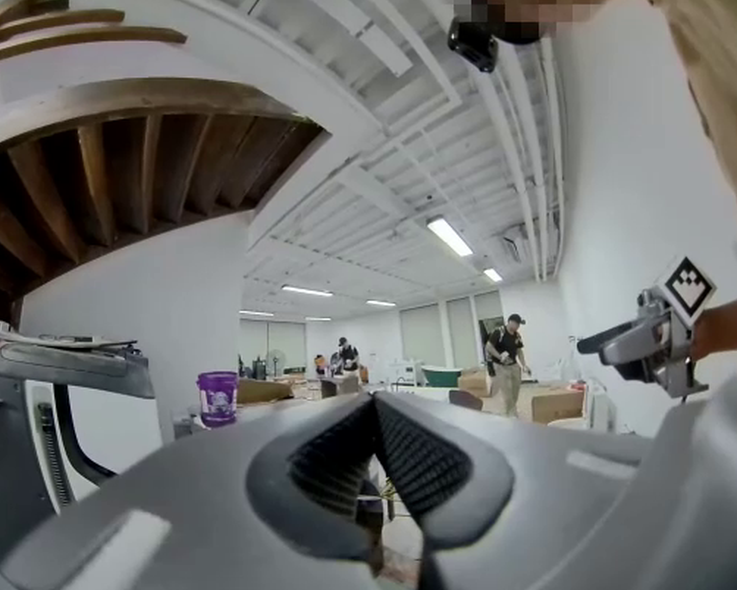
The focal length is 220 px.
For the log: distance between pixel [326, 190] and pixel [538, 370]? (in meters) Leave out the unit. 5.578
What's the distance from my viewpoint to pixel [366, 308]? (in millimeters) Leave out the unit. 6208
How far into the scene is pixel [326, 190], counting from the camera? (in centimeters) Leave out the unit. 201.1
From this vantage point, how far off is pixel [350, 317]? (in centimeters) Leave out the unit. 651.4
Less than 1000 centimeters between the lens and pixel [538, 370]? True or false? True.
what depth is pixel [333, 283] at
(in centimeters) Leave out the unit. 481.5
